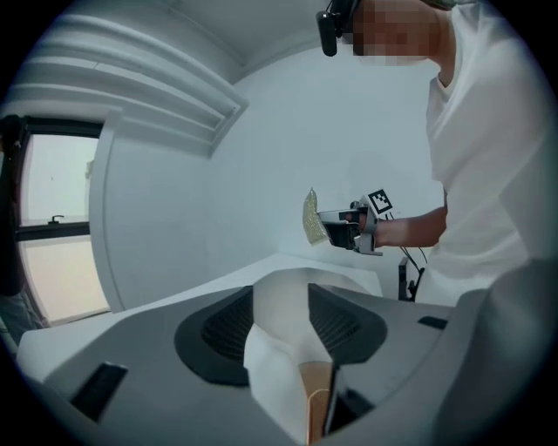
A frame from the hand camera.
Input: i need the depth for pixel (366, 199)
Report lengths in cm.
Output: 26.3 cm
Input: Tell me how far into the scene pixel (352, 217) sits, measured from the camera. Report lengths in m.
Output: 0.276 m
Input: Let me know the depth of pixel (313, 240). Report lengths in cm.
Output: 28.6 cm
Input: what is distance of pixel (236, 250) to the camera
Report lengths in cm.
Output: 106.5 cm
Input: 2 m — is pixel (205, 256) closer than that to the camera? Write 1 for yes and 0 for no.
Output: 1
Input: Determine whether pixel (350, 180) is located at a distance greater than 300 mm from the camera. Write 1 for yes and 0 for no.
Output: 1
